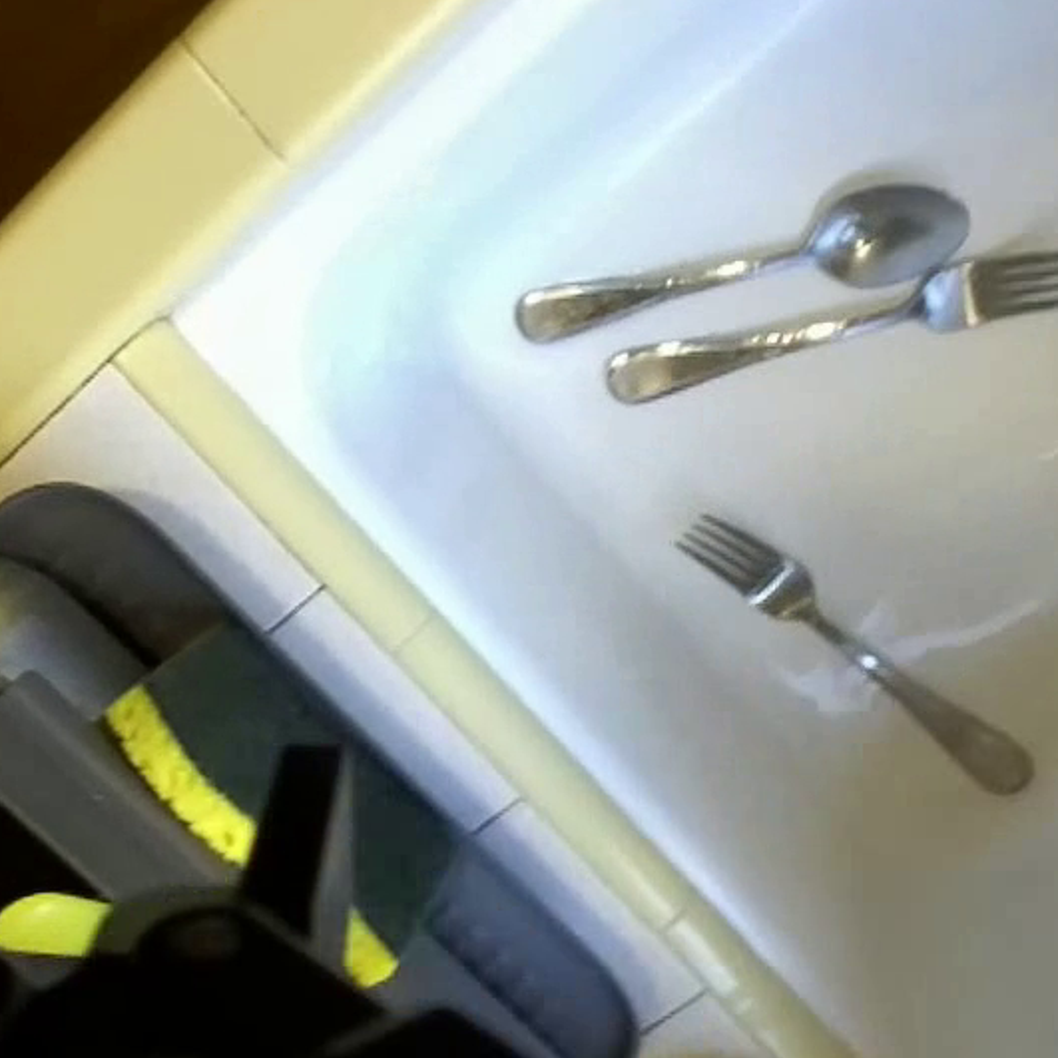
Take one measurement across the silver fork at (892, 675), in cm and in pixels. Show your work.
Physical size ≈ 20.4 cm
Endpoints: (697, 523), (1028, 782)
Apparent size = √((1028 − 697)² + (782 − 523)²) = 420 px
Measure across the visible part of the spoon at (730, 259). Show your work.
Physical size ≈ 18.7 cm
Endpoints: (526, 293), (968, 220)
Apparent size = √((968 − 526)² + (293 − 220)²) = 448 px
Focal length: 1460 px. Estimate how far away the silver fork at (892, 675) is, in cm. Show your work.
Distance = focal length × physical size ÷ apparent size = 1460 × 20.4 ÷ 420 = 70.9 cm
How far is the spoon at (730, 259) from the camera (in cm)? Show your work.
Distance = focal length × physical size ÷ apparent size = 1460 × 18.7 ÷ 448 = 60.9 cm
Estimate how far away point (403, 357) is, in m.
0.621
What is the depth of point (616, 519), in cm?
67.8
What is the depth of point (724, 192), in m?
0.618
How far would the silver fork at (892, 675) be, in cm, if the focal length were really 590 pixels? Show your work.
Distance = focal length × physical size ÷ apparent size = 590 × 20.4 ÷ 420 = 28.7 cm
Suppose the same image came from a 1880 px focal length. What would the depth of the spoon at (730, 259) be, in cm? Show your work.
Distance = focal length × physical size ÷ apparent size = 1880 × 18.7 ÷ 448 = 78.5 cm
